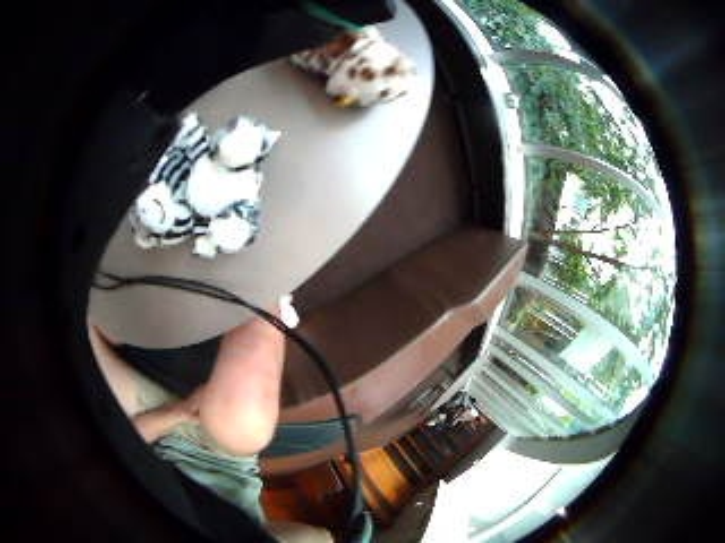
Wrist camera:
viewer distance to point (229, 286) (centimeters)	17.5
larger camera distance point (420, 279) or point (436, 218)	point (436, 218)
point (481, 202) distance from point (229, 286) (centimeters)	137.8
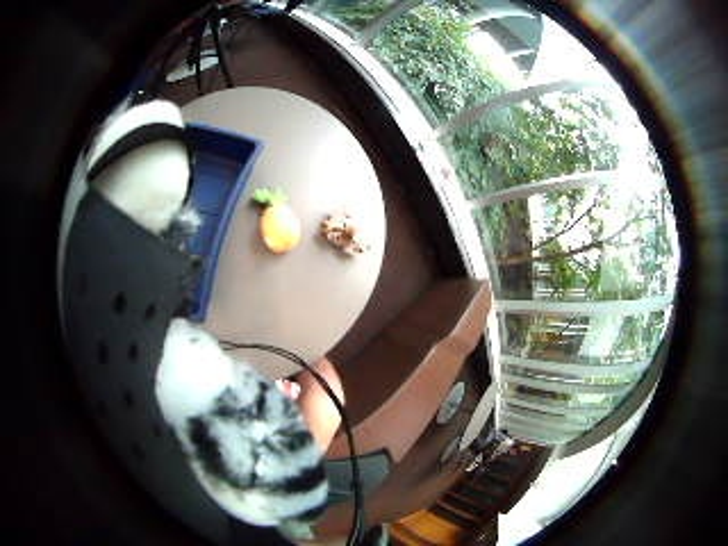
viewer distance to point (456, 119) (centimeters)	95.3
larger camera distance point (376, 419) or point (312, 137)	point (376, 419)
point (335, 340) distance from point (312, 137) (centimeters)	62.4
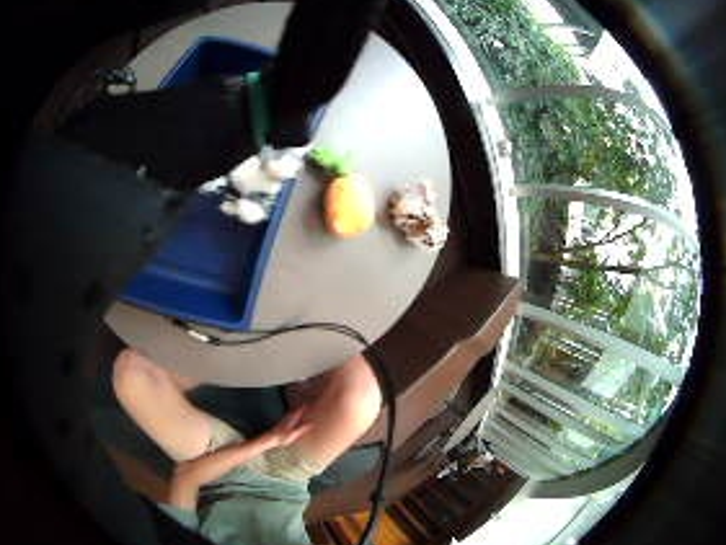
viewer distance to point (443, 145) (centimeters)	46.1
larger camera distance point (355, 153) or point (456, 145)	point (456, 145)
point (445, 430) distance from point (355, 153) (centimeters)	317.2
